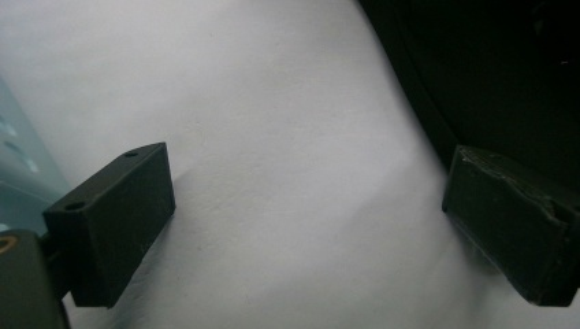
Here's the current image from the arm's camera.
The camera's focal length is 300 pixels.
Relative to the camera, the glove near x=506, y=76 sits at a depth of 99 mm.
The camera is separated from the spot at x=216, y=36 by 126 mm.
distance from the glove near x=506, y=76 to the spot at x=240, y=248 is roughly 104 mm
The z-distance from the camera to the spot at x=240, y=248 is 90 mm.
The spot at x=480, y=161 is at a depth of 71 mm.
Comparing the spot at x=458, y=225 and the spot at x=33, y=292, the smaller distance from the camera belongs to the spot at x=33, y=292.
